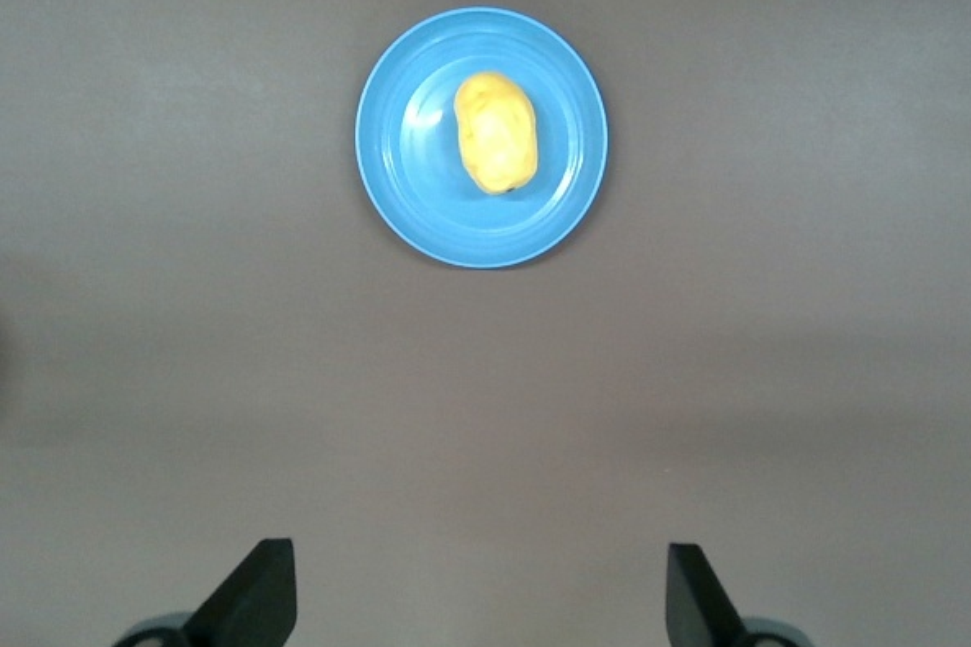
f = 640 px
The horizontal and vertical correction to target the plate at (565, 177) is 4 cm to the right and 14 cm up.
In image space, the end effector points at the potato after moving up.
